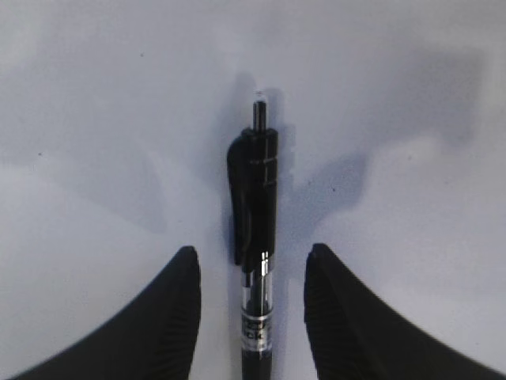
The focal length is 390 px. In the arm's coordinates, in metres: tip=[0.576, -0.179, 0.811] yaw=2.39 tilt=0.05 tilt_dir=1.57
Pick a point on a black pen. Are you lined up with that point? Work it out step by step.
Black pen: at (257, 191)
Going straight down, the gripper lands at: (249, 242)
Offset right in the picture ≈ 0.003 m
Offset up in the picture ≈ 0.018 m
Picture right, in the arm's axes = (cos(yaw), sin(yaw)) = (cos(2.39), sin(2.39)) = (-0.731, 0.683)
Picture up, in the arm's axes = (-sin(yaw), cos(yaw)) = (-0.683, -0.731)
Move = offset right * picture right + offset up * picture up = 0.003 * (-0.731, 0.683) + 0.018 * (-0.683, -0.731) = (-0.014, -0.011) m
Goal = tip + move = (0.576, -0.179) + (-0.014, -0.011) = (0.562, -0.190) m
Distance to move = sqrt((-0.014)^2 + (-0.011)^2) = 0.018 m
Lined up (within 0.02 m)? 0.018 < 0.02, so yes
